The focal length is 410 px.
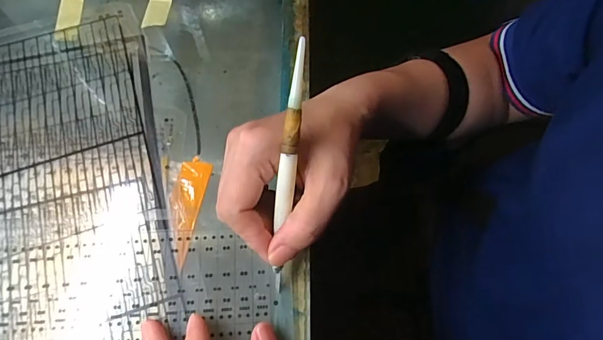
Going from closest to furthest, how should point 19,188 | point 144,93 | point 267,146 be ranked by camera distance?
point 267,146 < point 19,188 < point 144,93

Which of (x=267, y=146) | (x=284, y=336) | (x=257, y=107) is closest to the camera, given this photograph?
(x=267, y=146)

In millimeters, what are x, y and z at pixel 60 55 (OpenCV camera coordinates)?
(-199, -94, 335)

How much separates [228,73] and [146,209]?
11.81 inches

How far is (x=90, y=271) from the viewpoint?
10.18 inches

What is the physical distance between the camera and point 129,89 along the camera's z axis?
31.8 centimetres

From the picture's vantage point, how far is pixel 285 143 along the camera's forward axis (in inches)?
8.65

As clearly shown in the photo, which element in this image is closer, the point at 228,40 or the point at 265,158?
the point at 265,158

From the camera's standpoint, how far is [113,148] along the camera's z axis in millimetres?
295

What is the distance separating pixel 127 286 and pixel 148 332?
0.113 ft

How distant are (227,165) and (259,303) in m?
0.089

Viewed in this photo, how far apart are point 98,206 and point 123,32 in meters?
0.157

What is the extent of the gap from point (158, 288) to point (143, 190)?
6.8 centimetres

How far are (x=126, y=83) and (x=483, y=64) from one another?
0.973 ft

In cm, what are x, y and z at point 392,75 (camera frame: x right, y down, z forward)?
(6.6, -6.8, 29.4)

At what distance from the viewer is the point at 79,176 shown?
0.286m

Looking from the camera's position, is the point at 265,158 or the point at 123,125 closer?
the point at 265,158

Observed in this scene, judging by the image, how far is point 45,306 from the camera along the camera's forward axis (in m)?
0.251

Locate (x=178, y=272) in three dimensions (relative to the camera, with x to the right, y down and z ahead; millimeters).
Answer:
(-78, 65, 259)

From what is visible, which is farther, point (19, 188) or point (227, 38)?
point (227, 38)

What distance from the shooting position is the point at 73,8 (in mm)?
357

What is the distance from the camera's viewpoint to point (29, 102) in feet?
1.031

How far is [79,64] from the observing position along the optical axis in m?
0.330
